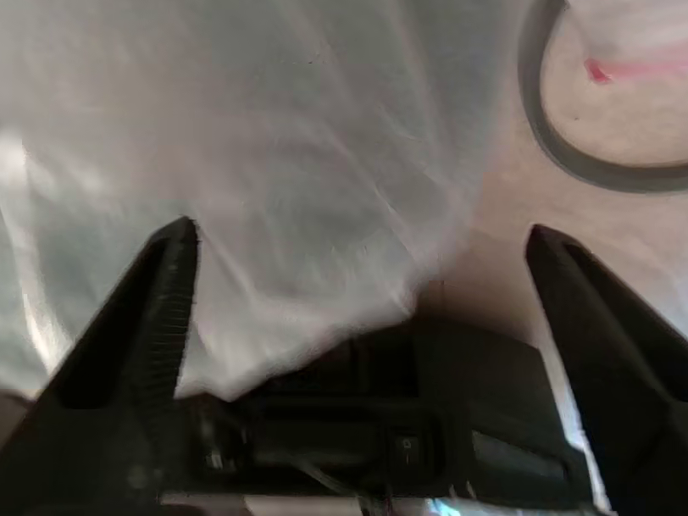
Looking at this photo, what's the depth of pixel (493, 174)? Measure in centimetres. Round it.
44 centimetres from the camera.
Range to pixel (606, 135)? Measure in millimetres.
Maybe 423 millimetres.
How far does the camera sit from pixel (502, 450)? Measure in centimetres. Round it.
45 centimetres or so.
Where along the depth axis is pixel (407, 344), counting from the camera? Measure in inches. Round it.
It's roughly 22 inches from the lens.
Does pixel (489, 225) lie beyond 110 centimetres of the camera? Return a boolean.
false
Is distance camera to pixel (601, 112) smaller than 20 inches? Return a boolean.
true
